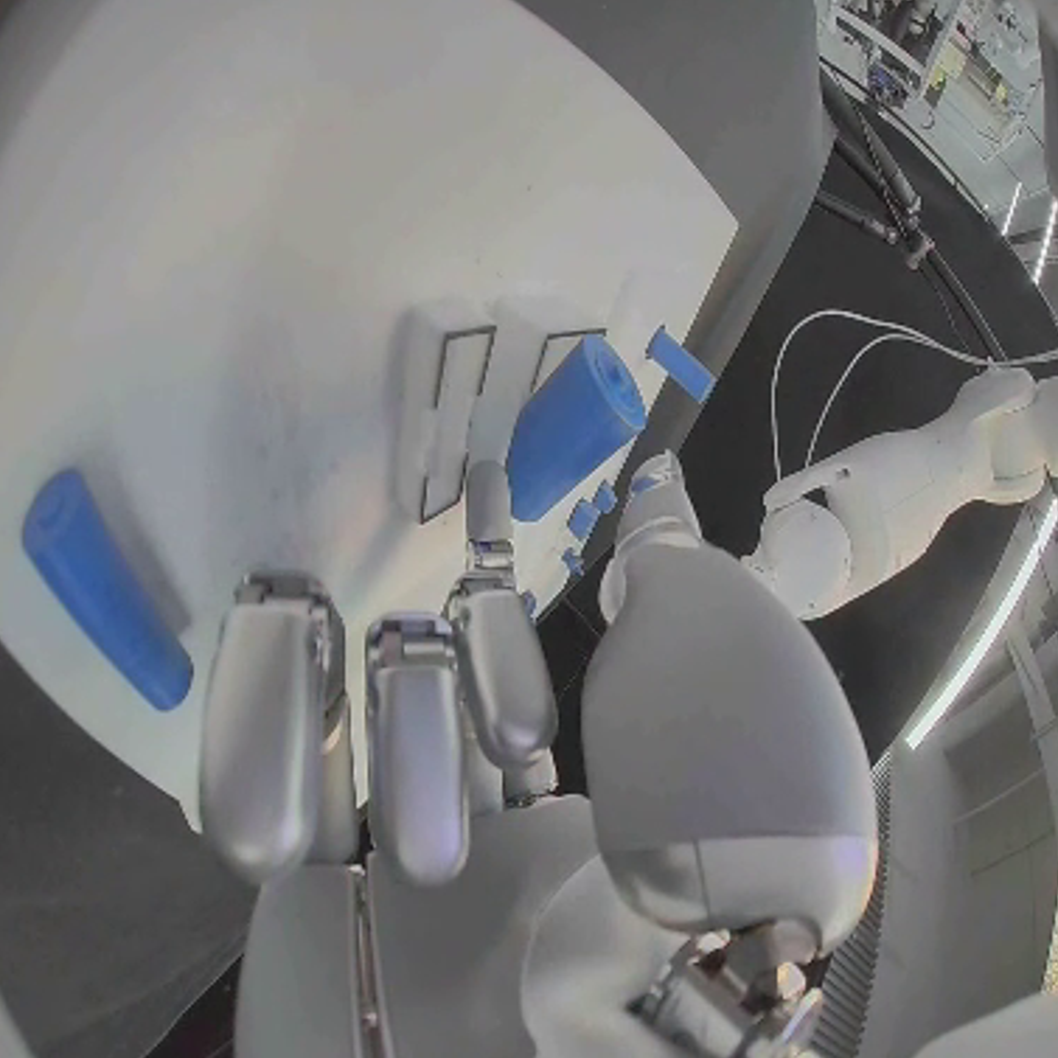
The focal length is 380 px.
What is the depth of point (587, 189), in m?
0.101
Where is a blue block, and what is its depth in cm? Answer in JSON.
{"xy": [674, 357], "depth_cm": 20.7}
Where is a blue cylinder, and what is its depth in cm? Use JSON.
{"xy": [587, 411], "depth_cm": 11.6}
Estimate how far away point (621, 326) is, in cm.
17.8
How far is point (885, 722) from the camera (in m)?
0.839
